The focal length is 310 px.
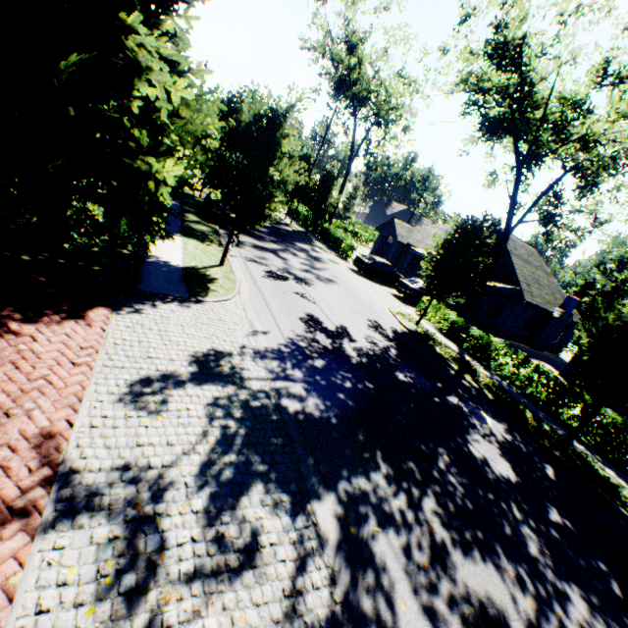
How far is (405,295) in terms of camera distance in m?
22.3

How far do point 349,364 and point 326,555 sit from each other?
5.79 m

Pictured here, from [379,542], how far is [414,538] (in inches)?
28.7

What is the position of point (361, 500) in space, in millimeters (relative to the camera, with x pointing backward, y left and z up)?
(-5223, -792, -3109)

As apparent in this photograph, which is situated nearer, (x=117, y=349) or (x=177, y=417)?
(x=177, y=417)

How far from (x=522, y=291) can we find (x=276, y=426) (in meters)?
25.1

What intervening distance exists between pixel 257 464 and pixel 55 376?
11.3 feet

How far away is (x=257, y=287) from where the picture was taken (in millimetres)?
12508

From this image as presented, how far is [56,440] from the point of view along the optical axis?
13.4 feet

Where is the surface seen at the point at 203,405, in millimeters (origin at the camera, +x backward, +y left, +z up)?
(-5586, 1964, -1632)

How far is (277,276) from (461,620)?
505 inches

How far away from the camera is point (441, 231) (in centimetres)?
3669

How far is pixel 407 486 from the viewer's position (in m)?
5.98

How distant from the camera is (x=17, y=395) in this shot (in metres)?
4.32

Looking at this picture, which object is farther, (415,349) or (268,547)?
(415,349)

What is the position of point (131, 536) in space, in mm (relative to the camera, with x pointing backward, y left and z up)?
(-3482, 2019, -2465)

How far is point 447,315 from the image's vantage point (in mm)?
18391

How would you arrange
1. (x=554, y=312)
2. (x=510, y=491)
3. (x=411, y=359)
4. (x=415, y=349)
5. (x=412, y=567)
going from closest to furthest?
(x=412, y=567) → (x=510, y=491) → (x=411, y=359) → (x=415, y=349) → (x=554, y=312)

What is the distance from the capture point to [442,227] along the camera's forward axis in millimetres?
37438

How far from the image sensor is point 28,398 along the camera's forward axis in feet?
14.3

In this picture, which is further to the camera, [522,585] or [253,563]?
[522,585]

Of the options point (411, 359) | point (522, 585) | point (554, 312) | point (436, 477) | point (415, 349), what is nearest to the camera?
point (522, 585)

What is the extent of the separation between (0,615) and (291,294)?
11381 mm
